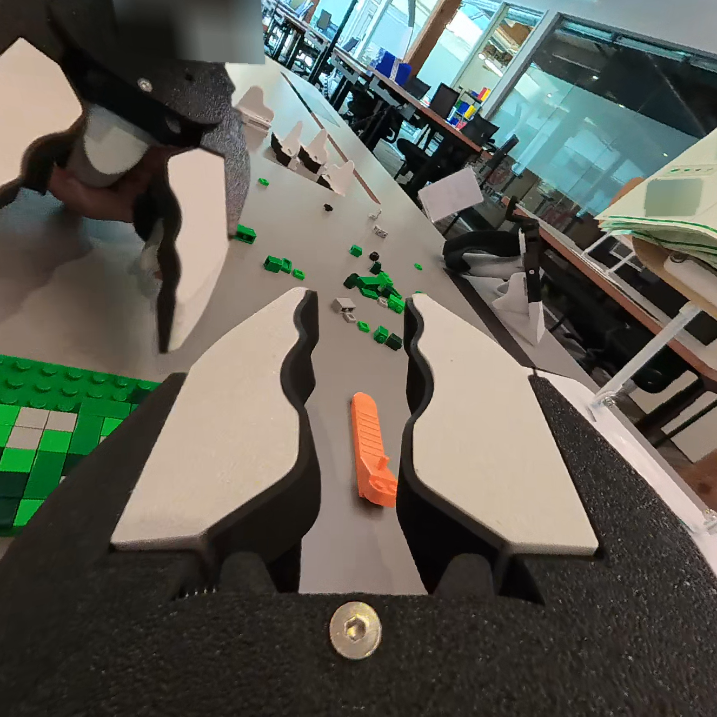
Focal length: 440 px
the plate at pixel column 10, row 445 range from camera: 135 mm.
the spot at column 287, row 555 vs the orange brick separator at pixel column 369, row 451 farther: The orange brick separator at pixel column 369, row 451.
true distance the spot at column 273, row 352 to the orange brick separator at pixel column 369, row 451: 136 mm.
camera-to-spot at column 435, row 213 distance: 3381 mm.
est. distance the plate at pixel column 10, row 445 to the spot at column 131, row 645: 117 mm.
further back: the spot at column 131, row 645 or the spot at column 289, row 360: The spot at column 289, row 360.
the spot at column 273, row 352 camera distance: 99 mm.
